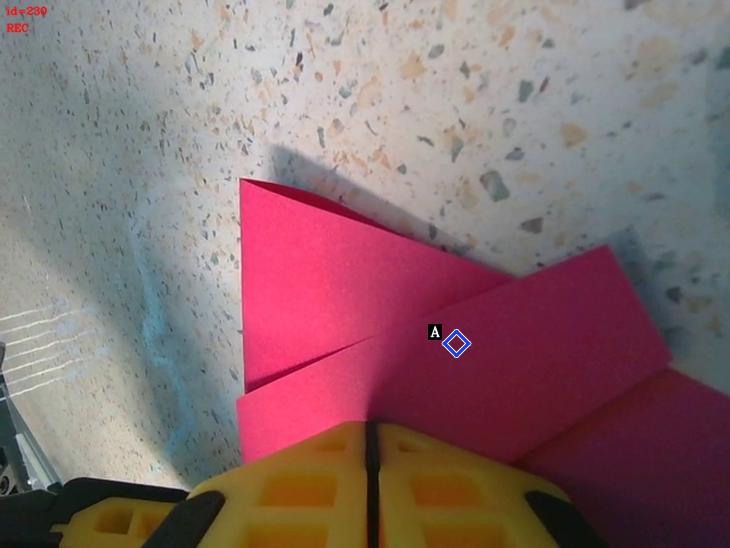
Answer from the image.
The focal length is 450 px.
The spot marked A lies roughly 36 mm from the fingertips.
